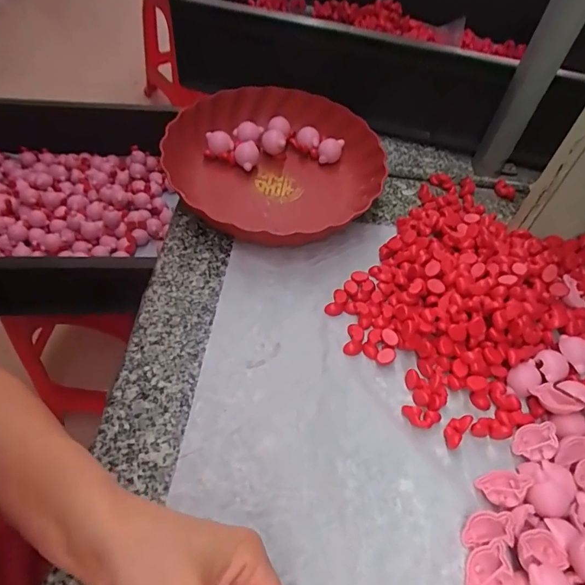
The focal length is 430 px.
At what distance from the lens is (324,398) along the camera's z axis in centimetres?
35.3

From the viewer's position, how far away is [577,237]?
0.462 m

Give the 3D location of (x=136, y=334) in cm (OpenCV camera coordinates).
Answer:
(-13.7, 3.6, 37.7)

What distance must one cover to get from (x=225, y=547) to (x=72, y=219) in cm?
65.1

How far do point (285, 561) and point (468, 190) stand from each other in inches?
17.77

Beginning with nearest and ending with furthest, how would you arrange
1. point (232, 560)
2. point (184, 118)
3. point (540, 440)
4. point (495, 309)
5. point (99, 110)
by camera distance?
1. point (232, 560)
2. point (540, 440)
3. point (495, 309)
4. point (184, 118)
5. point (99, 110)

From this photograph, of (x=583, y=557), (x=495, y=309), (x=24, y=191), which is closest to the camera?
(x=583, y=557)

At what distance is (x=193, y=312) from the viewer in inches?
15.63

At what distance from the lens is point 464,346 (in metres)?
0.377

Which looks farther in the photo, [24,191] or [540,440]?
[24,191]

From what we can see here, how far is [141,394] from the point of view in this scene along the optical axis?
0.345 metres

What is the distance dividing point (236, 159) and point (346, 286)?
21.5cm

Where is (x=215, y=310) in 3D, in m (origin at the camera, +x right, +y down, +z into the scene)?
(-0.072, 0.016, 0.401)

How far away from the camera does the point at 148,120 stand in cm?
90.1

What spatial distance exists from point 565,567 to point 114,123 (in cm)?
96.1

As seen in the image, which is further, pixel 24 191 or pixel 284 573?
pixel 24 191

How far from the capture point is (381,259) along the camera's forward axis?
45.3 cm

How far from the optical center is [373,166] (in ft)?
1.638

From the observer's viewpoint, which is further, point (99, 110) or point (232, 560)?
point (99, 110)

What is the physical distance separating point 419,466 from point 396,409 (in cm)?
4.7

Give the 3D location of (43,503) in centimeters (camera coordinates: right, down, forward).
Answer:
(-13.8, 11.7, 23.8)

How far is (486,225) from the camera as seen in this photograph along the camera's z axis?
1.481 ft

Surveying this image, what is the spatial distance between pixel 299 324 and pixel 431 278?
0.435ft
